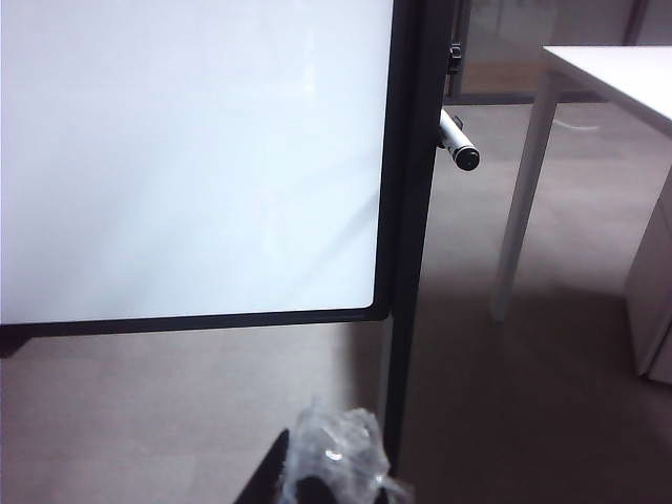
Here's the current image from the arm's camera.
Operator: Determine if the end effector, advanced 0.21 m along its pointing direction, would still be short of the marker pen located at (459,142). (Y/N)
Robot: Y.
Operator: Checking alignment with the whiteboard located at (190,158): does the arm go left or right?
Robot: Left.
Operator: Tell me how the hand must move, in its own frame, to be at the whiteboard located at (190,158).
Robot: 0.109 m left, 0.046 m down, 0.275 m forward.
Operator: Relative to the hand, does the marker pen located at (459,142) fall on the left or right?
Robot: Right.
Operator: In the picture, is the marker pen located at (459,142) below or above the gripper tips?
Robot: Above.
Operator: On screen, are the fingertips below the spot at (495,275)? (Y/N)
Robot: Y.
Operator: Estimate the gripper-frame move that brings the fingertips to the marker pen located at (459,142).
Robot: 0.084 m right, 0.026 m down, 0.258 m forward.
